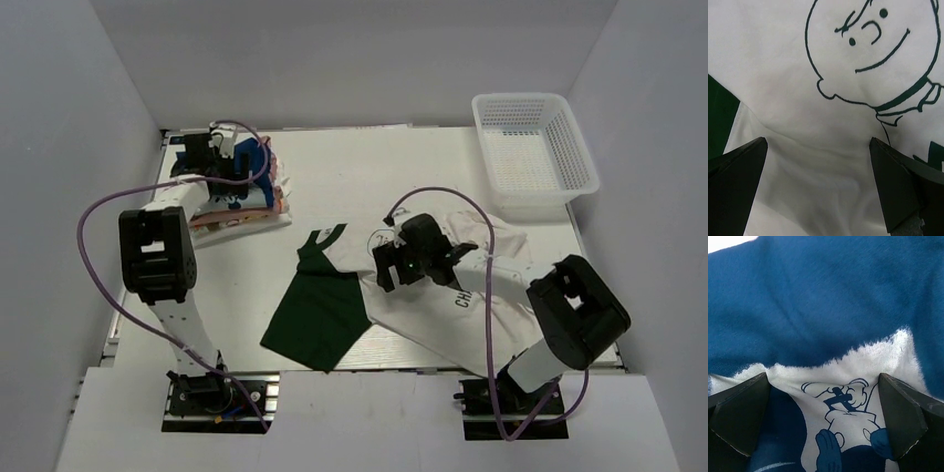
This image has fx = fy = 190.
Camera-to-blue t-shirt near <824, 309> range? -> 117 mm
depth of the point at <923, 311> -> 120 mm
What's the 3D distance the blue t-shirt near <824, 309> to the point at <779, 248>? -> 45 mm
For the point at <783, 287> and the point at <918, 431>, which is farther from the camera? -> the point at <783, 287>
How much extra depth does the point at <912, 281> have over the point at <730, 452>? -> 26 mm
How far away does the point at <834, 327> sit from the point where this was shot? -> 118 mm
